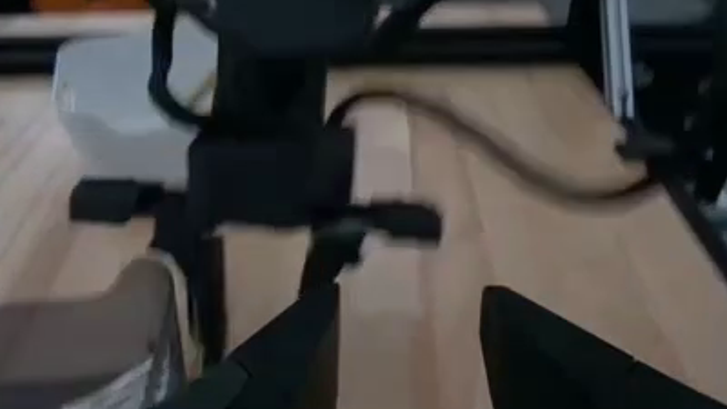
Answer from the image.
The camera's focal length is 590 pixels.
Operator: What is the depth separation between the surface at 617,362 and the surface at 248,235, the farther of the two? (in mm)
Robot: 353 mm
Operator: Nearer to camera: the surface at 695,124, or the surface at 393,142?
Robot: the surface at 393,142
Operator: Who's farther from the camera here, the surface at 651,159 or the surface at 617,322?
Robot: the surface at 651,159
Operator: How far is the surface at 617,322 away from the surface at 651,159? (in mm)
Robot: 193 mm
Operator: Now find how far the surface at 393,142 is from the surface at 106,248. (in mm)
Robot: 249 mm
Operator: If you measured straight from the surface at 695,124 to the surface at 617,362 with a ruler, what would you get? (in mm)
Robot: 690 mm
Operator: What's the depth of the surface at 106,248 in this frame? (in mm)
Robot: 418 mm
